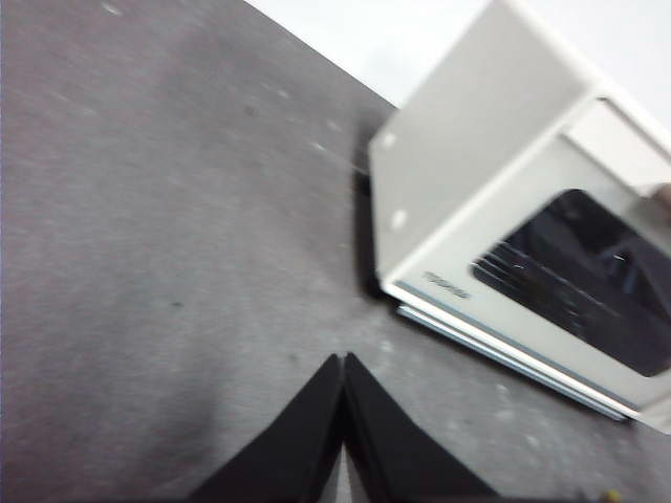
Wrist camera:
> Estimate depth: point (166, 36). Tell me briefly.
The distance from the camera to point (166, 36) is 45.3 centimetres.
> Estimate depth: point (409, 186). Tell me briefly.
The distance from the camera to point (409, 186) is 36.7 centimetres.
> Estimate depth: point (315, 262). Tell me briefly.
The distance from the camera to point (315, 262) is 36.0 centimetres.
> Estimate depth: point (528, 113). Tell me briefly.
The distance from the camera to point (528, 113) is 27.5 centimetres.
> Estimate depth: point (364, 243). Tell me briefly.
The distance from the camera to point (364, 243) is 42.2 centimetres.
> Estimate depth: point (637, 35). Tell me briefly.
The distance from the camera to point (637, 35) is 64.4 centimetres.
